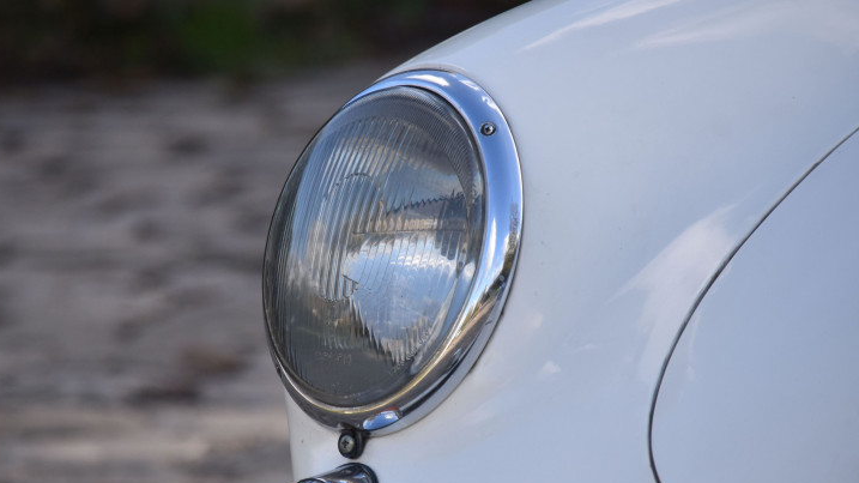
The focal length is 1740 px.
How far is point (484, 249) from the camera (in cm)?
87.3
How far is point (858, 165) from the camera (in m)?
0.83
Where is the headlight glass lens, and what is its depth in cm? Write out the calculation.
Location: (374, 247)
Opposite edges: (328, 405), (419, 89)
Size in the image = √((419 − 328)² + (405 − 89)²) = 329 px
Physical size ≈ 17.3 cm
Depth = focal length × physical size / size in the image = 1740 × 17.3 / 329 = 91.5 cm
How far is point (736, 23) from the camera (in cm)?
89.3
